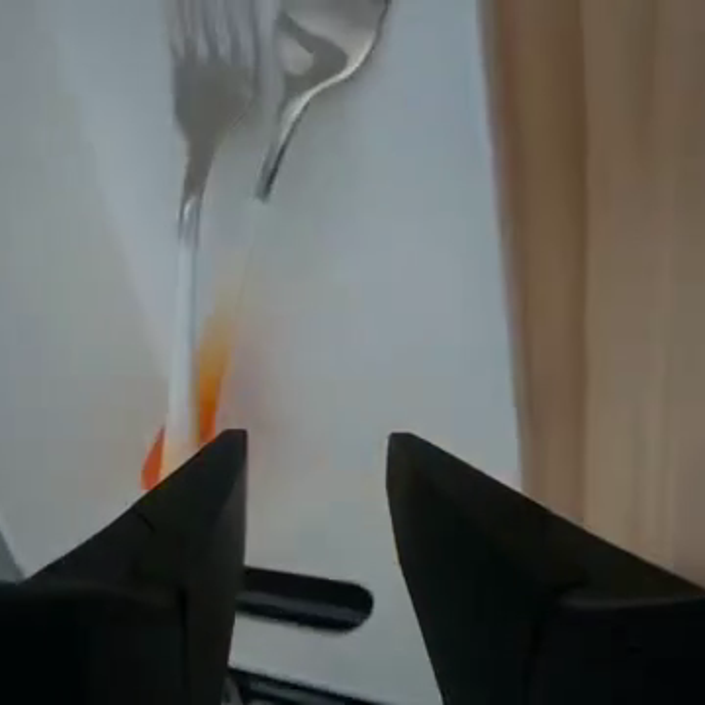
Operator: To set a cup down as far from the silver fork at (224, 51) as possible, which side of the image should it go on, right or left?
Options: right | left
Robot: right
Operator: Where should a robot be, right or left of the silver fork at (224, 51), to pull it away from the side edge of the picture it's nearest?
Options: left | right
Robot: right
